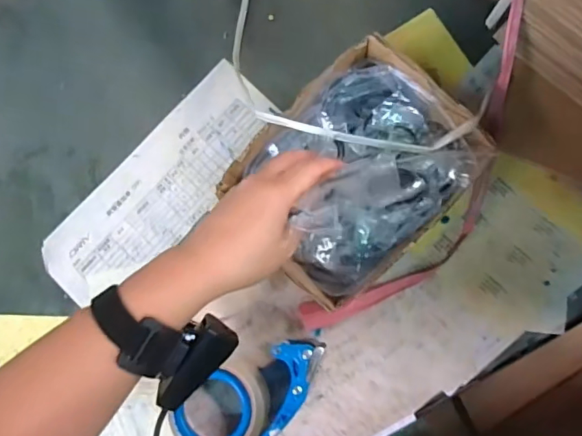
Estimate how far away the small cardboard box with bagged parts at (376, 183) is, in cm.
47.1
